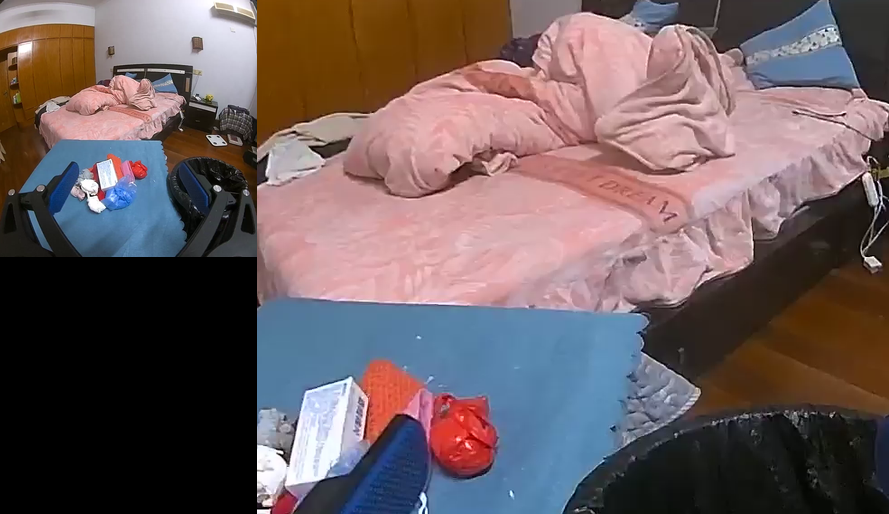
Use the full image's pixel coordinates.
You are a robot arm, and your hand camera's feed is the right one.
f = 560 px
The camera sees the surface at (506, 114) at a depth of 4.5 feet.
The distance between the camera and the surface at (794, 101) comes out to 5.7 feet.
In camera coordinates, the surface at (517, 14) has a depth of 12.0 feet.
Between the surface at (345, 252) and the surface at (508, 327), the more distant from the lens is the surface at (345, 252).
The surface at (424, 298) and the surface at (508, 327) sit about 0.9 feet from each other.
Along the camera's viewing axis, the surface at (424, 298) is 2.8 feet out.
